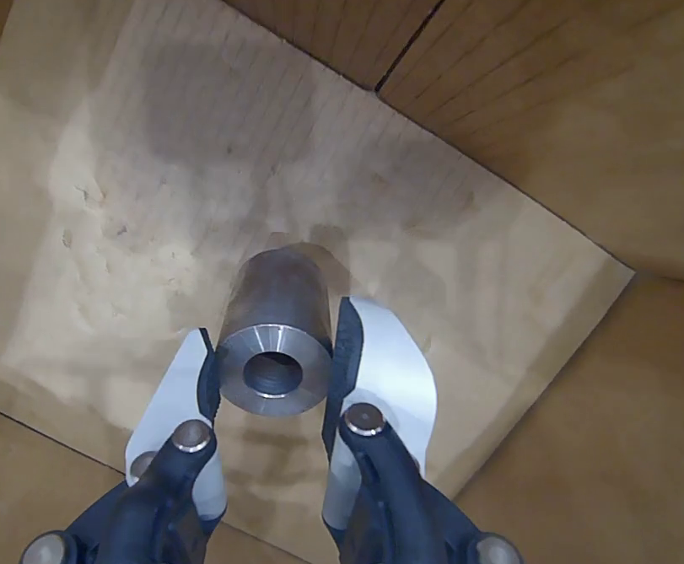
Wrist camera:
From the viewpoint of this photo, the short hollow steel cylinder at <278, 347> is eleven centimetres away.
From the lens, the surface at <325, 199> is about eighteen centimetres away.
The surface at <289, 343> is at a depth of eleven centimetres.
